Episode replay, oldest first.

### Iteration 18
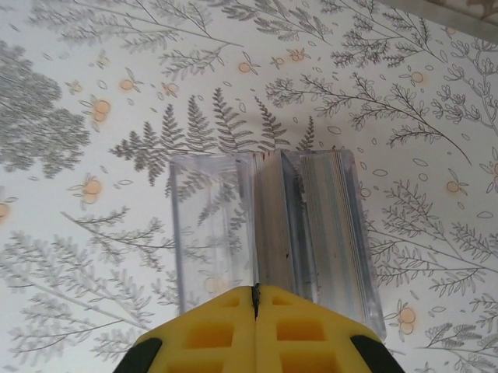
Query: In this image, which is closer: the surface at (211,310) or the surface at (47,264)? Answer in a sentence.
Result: The nearer one is the surface at (211,310).
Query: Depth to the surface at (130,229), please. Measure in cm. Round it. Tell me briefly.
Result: Looks like 20 centimetres.
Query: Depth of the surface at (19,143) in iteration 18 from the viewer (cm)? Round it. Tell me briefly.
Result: Somewhere near 21 centimetres.
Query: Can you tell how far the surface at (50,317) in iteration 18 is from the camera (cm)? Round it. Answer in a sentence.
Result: It's roughly 19 centimetres from the lens.

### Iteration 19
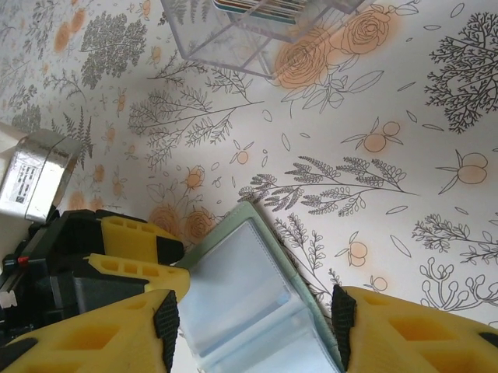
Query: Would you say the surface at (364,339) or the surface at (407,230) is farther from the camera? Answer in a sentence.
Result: The more distant is the surface at (407,230).

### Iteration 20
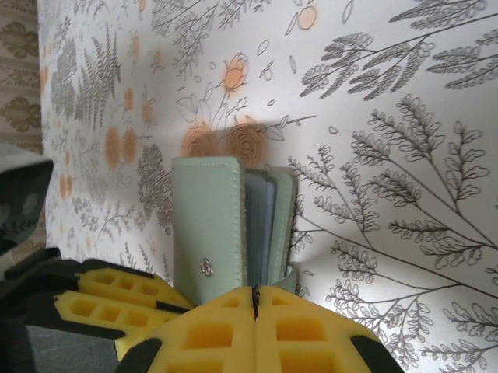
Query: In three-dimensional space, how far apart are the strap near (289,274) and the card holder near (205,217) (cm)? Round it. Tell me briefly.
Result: Around 5 centimetres.

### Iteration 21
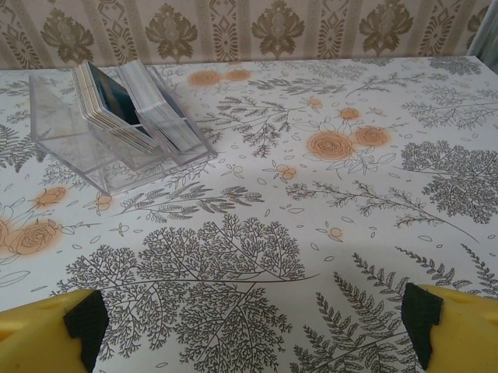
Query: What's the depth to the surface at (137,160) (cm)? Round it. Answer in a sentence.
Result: The surface at (137,160) sits about 24 centimetres away.
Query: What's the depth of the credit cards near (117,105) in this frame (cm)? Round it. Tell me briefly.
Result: Roughly 23 centimetres from the viewpoint.
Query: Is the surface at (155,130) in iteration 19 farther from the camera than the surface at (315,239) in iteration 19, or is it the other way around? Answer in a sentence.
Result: The surface at (155,130) in iteration 19 sits farther back.
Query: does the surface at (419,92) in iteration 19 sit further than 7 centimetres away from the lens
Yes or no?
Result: yes
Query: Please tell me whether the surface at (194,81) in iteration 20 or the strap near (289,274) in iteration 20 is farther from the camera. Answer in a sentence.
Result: The surface at (194,81) in iteration 20 is more distant.
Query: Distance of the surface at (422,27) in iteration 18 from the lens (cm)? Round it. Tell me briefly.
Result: Close to 25 centimetres.
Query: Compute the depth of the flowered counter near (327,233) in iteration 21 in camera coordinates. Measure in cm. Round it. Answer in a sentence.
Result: I'd say 21 centimetres.
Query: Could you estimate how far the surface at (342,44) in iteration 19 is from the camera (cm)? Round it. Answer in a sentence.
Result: The depth is 18 centimetres.
